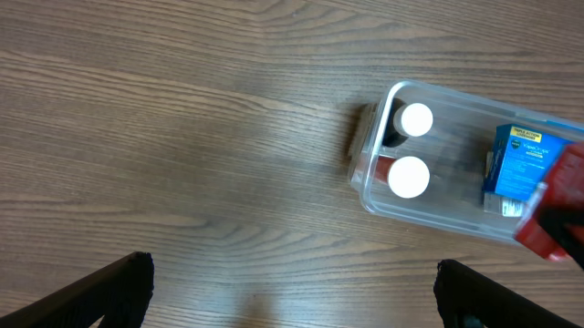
**How far forward must the end effector still travel before its fingertips come level with the blue box seen at (527,148)?**
Roughly 23.3 centimeters

**Tell me the gap between the fingertips and the white cap seen at (408,177).**
Roughly 17.7 centimeters

**Exercise: find the lateral displacement from the fingertips to the container seen at (453,148).**
21.1 centimeters right

**Compute the lateral displacement of the blue box seen at (527,148) from the center of the fingertips.**
26.3 centimeters right

**How far does the arm still need to advance before the fingertips are even with the container seen at (453,148)?**
Roughly 29.0 centimeters

